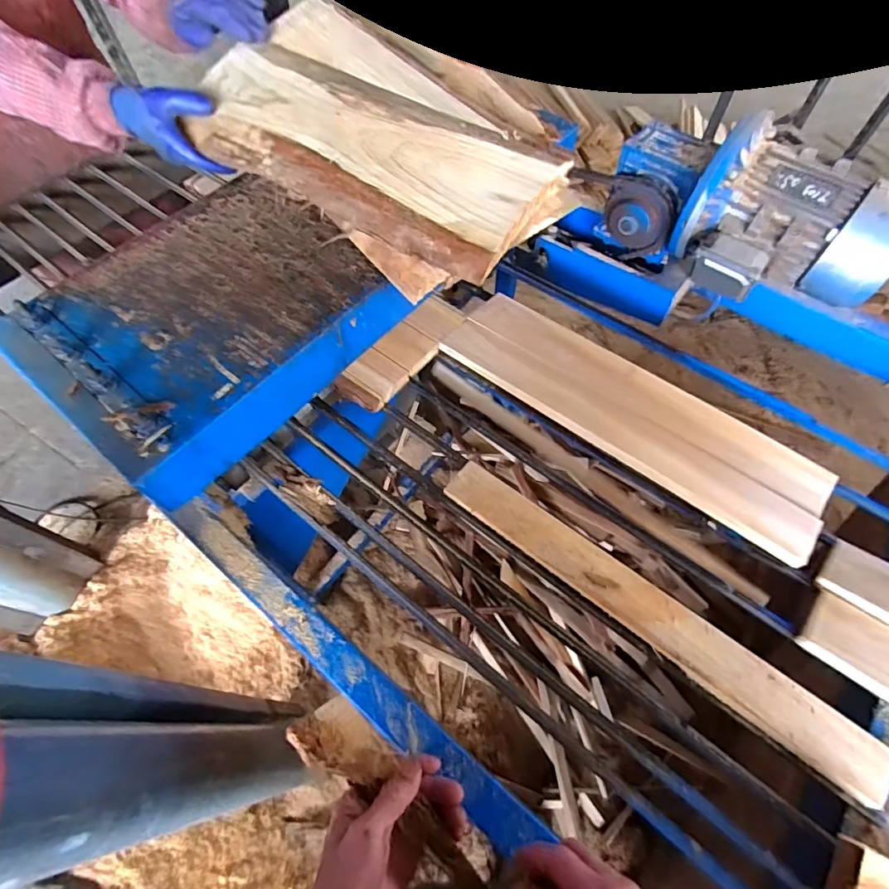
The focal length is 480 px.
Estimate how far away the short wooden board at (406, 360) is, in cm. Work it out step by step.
Edge pixels: (351, 401), (450, 304)
True span ≈ 19.6 cm
Span in pixels = √((450 − 351)² + (401 − 304)²) = 139 px
Distance from the camera = focal length × true span / span in pixels = 480 × 19.6 / 139 = 67.7 cm
